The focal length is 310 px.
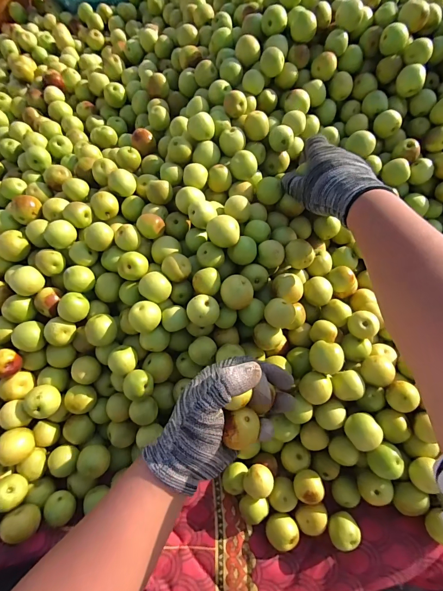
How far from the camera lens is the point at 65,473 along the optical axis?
0.345 meters

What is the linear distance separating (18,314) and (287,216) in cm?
34.8

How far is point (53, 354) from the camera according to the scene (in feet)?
1.199

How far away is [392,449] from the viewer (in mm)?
328

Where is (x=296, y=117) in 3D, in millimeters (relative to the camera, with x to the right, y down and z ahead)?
(100, -236, 412)

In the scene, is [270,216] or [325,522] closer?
[325,522]

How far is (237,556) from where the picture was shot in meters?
0.341

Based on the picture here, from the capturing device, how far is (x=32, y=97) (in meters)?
0.511

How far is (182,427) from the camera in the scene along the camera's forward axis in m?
0.244

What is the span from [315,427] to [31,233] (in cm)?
40.8

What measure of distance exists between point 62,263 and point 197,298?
168 millimetres

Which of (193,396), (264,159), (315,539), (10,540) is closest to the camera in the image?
(193,396)

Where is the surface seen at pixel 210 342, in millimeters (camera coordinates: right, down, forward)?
(-13, 54, 360)

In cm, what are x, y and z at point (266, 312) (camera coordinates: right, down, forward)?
(5.0, 1.9, 34.6)

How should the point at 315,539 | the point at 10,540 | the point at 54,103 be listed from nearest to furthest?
1. the point at 10,540
2. the point at 315,539
3. the point at 54,103

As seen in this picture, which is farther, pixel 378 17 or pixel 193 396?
pixel 378 17

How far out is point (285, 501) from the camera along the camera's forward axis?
343mm

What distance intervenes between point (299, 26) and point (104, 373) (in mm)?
523

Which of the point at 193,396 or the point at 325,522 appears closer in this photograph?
the point at 193,396

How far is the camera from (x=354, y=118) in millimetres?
445

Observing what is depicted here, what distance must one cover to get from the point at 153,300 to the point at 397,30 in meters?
0.472

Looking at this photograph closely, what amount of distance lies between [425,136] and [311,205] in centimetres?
24.4

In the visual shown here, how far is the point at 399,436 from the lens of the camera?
32.9cm
